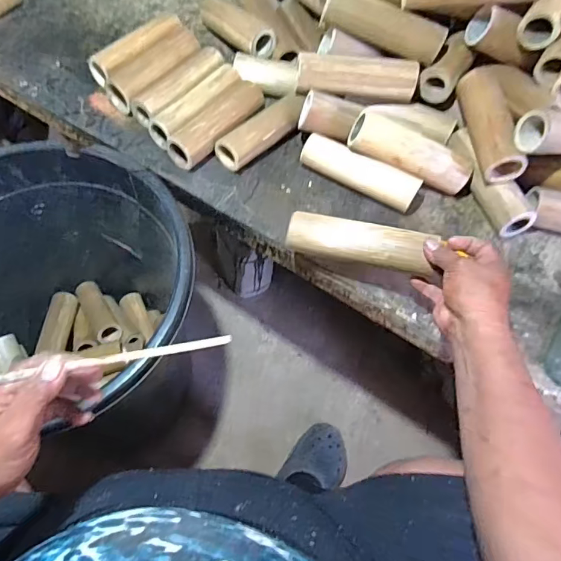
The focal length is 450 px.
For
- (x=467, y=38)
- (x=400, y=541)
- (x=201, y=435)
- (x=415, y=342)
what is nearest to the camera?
(x=400, y=541)

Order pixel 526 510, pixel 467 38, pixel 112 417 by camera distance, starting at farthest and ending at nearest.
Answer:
pixel 112 417
pixel 467 38
pixel 526 510

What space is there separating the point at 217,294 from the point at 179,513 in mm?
880

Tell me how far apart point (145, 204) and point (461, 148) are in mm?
510

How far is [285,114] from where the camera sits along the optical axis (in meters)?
0.738

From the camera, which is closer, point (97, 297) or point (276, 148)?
point (276, 148)

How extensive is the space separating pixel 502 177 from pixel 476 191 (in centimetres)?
4.2

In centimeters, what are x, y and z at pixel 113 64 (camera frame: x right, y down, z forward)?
(-28.5, -36.1, 75.2)

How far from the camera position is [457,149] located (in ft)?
2.482

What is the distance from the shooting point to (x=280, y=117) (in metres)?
0.734

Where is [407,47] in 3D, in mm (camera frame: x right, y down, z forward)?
(185, -350, 740)

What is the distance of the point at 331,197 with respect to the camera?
0.721 m

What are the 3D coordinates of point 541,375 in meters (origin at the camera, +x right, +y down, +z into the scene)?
(0.317, 0.120, 0.596)

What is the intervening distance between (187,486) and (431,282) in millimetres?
376

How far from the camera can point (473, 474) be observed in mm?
431

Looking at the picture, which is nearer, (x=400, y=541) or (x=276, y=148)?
(x=400, y=541)

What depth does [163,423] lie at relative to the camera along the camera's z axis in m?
0.960

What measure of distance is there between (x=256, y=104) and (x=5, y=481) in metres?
0.644

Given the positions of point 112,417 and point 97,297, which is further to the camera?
point 97,297

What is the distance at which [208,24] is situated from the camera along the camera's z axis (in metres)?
0.880

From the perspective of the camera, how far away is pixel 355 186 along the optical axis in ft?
2.380

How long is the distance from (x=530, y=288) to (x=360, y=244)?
10.39 inches

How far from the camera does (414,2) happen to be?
72.1cm
